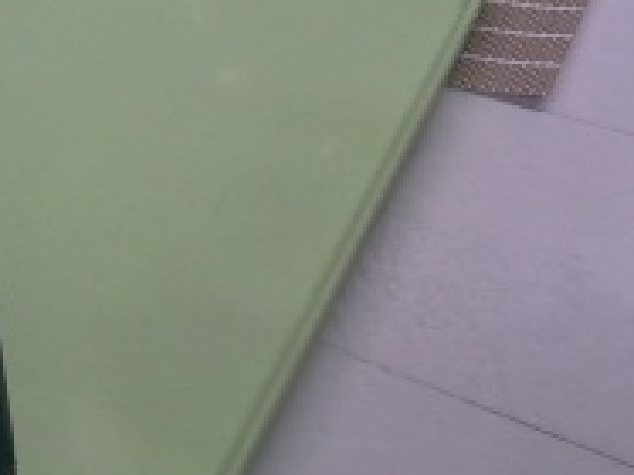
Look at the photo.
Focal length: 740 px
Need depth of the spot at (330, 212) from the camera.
20.6 centimetres.
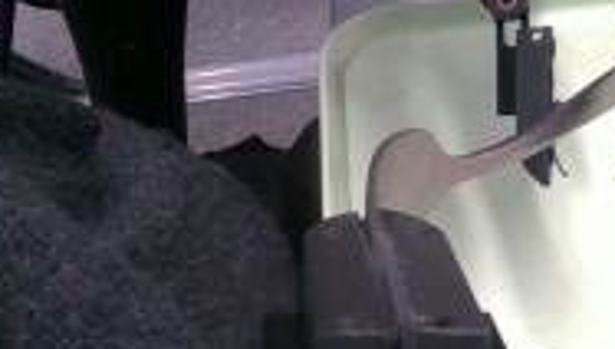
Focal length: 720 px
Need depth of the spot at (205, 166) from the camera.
32.8 centimetres.
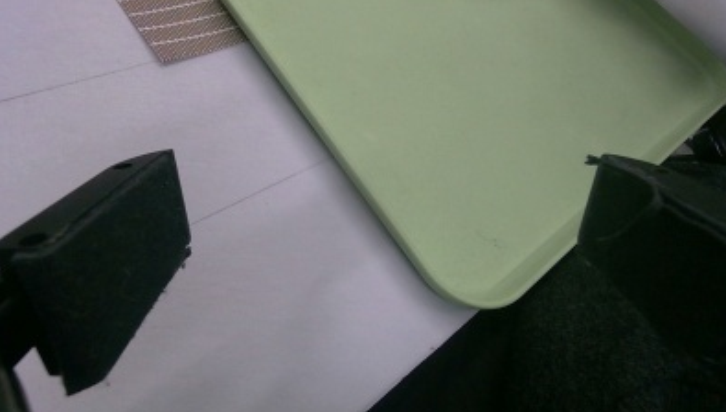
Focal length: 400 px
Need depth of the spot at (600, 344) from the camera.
22.3 centimetres.
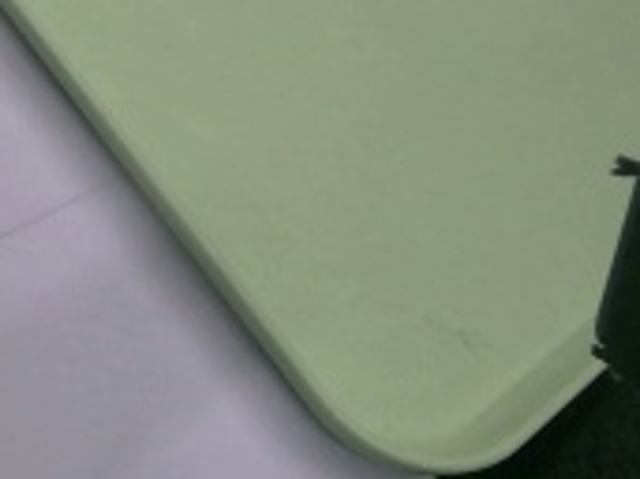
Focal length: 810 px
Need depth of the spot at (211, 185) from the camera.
21.3 centimetres.
